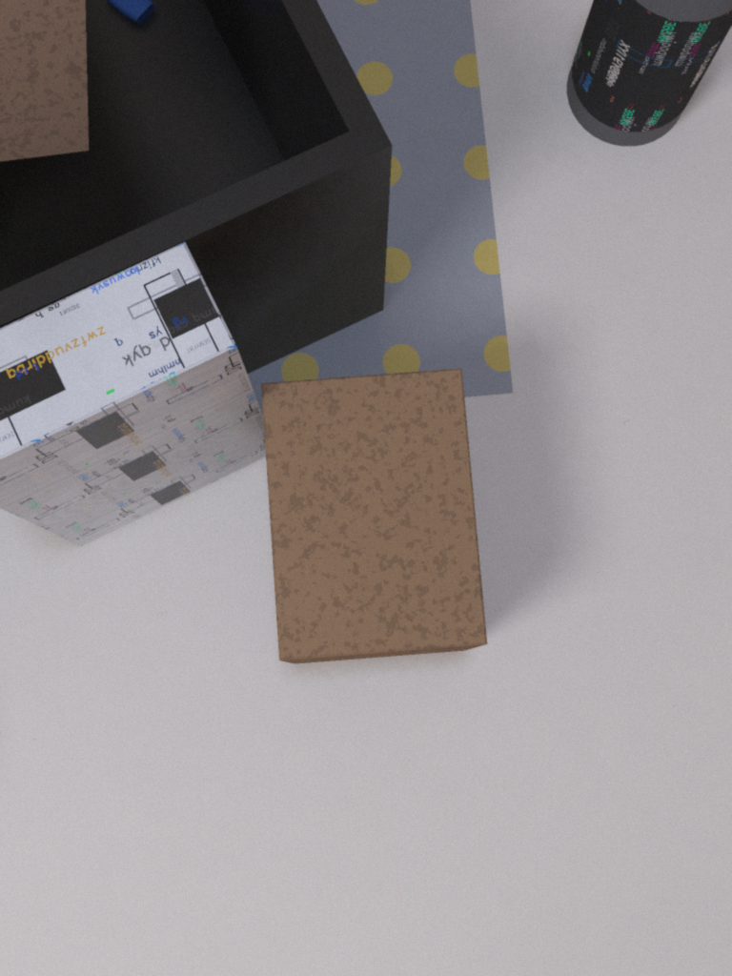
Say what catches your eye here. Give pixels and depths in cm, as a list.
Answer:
- box (372,517): 43.2 cm

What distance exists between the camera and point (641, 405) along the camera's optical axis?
538mm

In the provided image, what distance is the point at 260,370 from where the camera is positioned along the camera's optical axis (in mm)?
540

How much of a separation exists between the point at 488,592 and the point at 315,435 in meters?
0.130

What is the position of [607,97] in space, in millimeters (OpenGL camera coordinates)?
(104, 169, -522)

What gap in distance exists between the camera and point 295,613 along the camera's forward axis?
42.7 centimetres

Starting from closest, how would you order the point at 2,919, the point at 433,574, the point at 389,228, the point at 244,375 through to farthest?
the point at 244,375 → the point at 433,574 → the point at 2,919 → the point at 389,228

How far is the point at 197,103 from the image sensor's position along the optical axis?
1.825 feet

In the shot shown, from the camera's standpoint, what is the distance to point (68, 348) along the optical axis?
0.364 m

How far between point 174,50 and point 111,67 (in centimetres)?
3.0

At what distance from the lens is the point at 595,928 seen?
0.503m

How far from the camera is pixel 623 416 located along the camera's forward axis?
1.762ft

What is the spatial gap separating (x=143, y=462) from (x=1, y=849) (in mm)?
188

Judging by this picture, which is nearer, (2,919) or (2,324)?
(2,324)

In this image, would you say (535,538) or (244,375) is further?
(535,538)

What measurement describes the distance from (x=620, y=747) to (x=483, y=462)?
136 mm

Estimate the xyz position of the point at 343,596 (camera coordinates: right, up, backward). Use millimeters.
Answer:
(-8, -38, -428)

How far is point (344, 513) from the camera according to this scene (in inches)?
17.03
